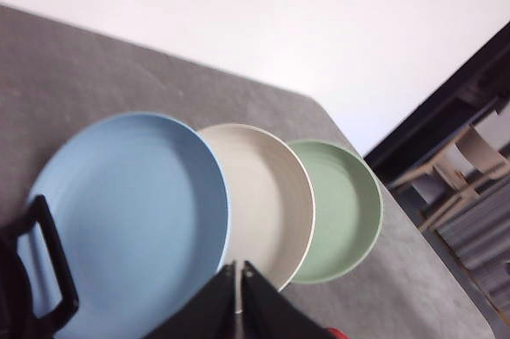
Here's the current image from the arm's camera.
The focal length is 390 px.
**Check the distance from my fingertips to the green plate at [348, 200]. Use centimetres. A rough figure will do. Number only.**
42

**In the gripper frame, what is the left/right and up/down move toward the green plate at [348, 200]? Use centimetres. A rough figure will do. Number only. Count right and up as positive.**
(15, -12)

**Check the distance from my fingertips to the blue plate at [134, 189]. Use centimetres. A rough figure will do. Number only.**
25

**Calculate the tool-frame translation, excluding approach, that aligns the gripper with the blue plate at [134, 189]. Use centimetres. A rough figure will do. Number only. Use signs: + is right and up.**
(-10, -5)

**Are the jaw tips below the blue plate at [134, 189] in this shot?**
yes

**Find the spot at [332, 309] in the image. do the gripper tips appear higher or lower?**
higher

